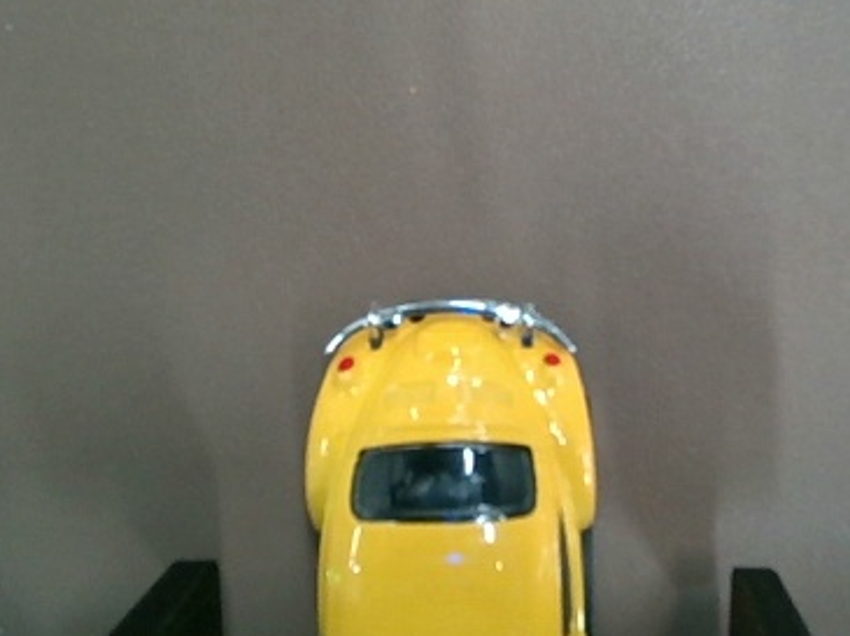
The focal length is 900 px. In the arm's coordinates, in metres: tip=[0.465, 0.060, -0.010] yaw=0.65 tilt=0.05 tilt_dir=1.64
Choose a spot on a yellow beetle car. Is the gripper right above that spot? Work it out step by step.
Yellow beetle car: pixel (452, 446)
Going straight down, the gripper lands at: (484, 590)
Error right in the image ≈ -0.004 m
Error up in the image ≈ 0.037 m
Image right, in the arm's axes = (cos(yaw), sin(yaw)) = (cos(0.65), sin(0.65)) = (0.796, 0.605)
Image up, in the arm's axes = (-sin(yaw), cos(yaw)) = (-0.605, 0.796)
Move = error right * image right + error up * image up = -0.004 * (0.796, 0.605) + 0.037 * (-0.605, 0.796) = (-0.026, 0.027) m
Target = tip + move = (0.465, 0.060) + (-0.026, 0.027) = (0.439, 0.087) m
Length of the move = sqrt((-0.026)^2 + 0.027^2) = 0.037 m
Lined up (within 0.02 m)? 0.037 >= 0.02, so no
